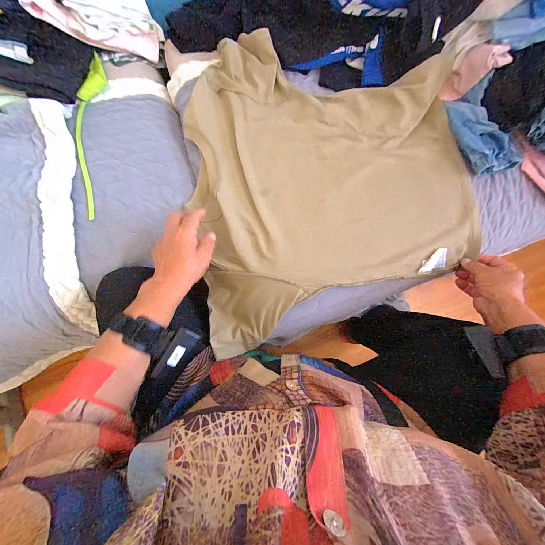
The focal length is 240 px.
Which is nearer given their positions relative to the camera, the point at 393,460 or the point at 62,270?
the point at 393,460

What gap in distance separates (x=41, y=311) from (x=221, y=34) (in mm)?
611

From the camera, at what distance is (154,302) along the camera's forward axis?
29.7 centimetres

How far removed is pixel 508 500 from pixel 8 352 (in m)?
0.751

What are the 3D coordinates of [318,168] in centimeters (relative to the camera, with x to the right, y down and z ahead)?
(8.4, -19.1, 43.9)

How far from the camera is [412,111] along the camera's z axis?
1.501 feet

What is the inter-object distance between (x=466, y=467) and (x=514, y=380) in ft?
0.564

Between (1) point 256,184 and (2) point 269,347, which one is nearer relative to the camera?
(1) point 256,184

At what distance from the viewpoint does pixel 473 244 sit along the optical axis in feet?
1.433

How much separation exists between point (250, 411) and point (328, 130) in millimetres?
471

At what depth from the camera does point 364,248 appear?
413 millimetres

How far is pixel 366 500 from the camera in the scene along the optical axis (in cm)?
15.5

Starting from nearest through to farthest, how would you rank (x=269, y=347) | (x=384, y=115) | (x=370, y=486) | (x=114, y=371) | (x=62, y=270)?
(x=370, y=486) → (x=114, y=371) → (x=62, y=270) → (x=384, y=115) → (x=269, y=347)

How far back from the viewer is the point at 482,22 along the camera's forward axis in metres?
0.440

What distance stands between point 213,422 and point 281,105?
20.40 inches

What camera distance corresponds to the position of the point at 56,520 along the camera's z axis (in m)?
0.160

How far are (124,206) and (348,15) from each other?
0.532 metres

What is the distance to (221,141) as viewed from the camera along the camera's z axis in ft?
1.421

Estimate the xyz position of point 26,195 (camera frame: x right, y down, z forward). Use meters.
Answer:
(-0.392, -0.123, 0.382)

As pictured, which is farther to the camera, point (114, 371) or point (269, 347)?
point (269, 347)

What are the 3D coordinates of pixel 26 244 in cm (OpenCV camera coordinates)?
(-38.3, -4.3, 37.3)

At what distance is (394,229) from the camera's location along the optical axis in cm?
42.5

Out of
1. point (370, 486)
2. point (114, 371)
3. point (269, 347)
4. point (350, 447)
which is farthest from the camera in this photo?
point (269, 347)
